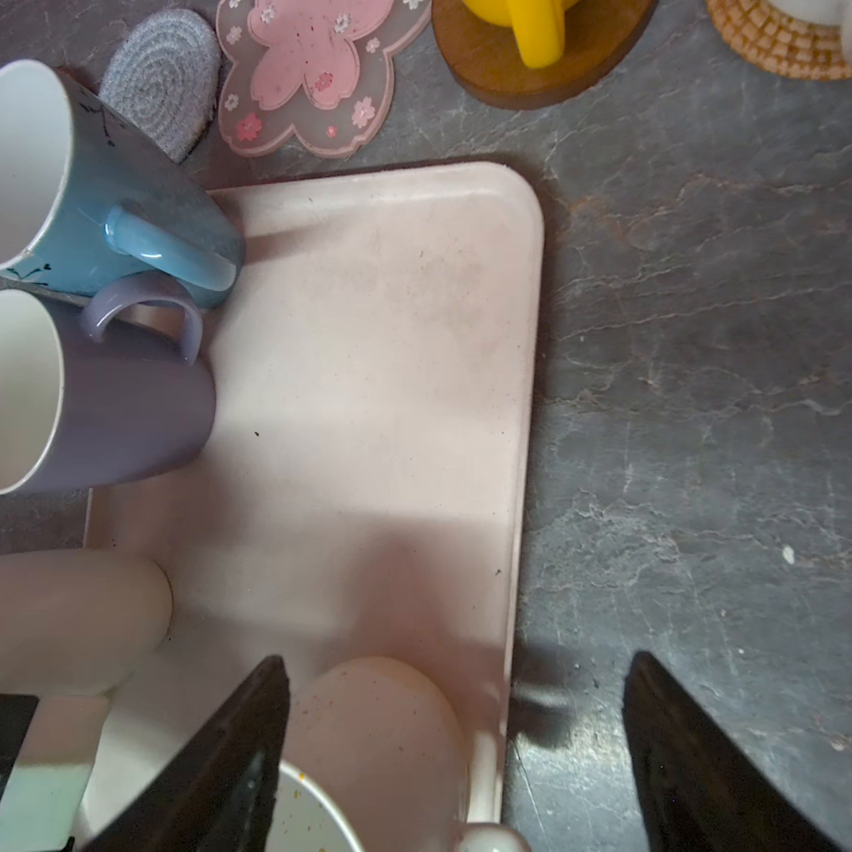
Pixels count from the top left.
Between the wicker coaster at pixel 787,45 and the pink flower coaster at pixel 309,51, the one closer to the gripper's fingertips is the wicker coaster.
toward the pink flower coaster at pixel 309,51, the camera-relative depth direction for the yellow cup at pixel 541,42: farther
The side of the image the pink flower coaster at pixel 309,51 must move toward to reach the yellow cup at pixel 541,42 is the right.
